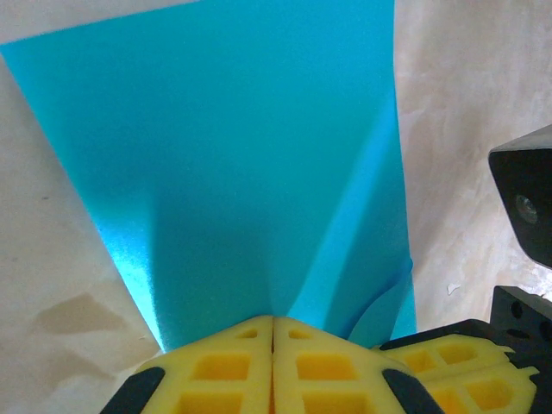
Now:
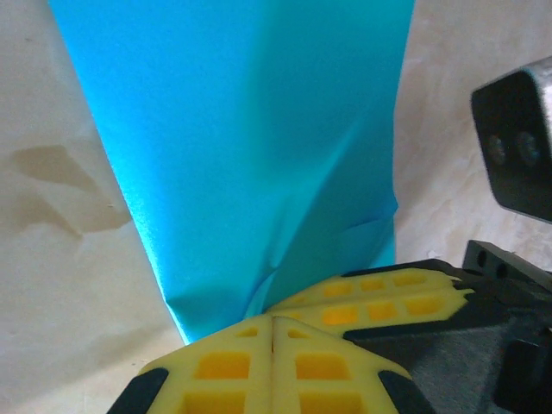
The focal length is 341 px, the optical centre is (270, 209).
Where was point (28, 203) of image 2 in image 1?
[57, 360]
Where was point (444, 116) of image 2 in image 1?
[450, 155]
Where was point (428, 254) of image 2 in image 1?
[448, 288]
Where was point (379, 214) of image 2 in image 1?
[400, 267]
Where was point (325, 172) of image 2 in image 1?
[347, 244]
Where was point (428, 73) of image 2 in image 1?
[431, 120]
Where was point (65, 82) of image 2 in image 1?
[85, 229]
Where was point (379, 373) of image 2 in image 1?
on the gripper
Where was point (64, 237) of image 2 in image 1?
[97, 383]
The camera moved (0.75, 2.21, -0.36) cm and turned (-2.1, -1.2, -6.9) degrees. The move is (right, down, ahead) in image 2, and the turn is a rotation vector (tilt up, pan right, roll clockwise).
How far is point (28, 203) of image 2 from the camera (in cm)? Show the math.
Same point in image 1: (57, 360)
Lens distortion: small
Without the rotation = (57, 360) rotated by (2.1, 1.2, 6.9) degrees = (54, 318)
Shift in y = 318 − 203 = 115 px
Pixels from centre = 318 − 209 = 109 px
Depth = (focal length × move down − pixels from centre × move ahead) / shift = (341 × 2.21 − 109 × (-0.36)) / 115 = (753.61 − (-39.24)) / 115 = 792.85 / 115 = 6.9 cm
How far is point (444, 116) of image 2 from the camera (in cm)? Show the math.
Same point in image 1: (450, 155)
Lens distortion: small
Without the rotation = (450, 155) rotated by (2.1, 1.2, 6.9) degrees = (466, 164)
Shift in y = 164 − 116 = 48 px
Pixels from centre = 164 − 209 = -45 px
Depth = (focal length × move down − pixels from centre × move ahead) / shift = (341 × 2.21 − (-45) × (-0.36)) / 48 = (753.61 − 16.2) / 48 = 737.41 / 48 = 15.4 cm
